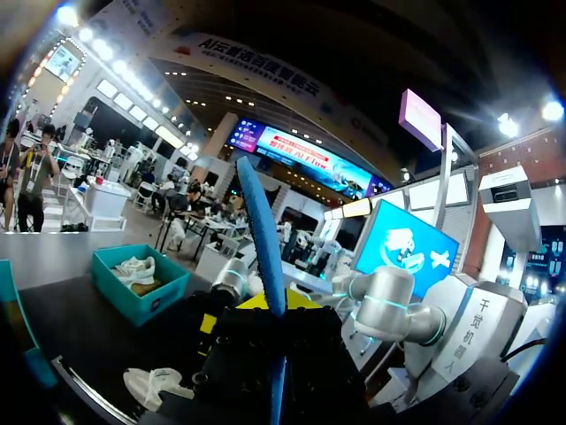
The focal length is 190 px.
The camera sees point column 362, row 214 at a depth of 5.4 metres.
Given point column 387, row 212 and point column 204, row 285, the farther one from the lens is point column 387, row 212.
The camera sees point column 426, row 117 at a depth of 1.5 metres.
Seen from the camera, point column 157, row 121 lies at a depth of 4.8 metres.
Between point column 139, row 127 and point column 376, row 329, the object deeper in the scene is point column 139, row 127.
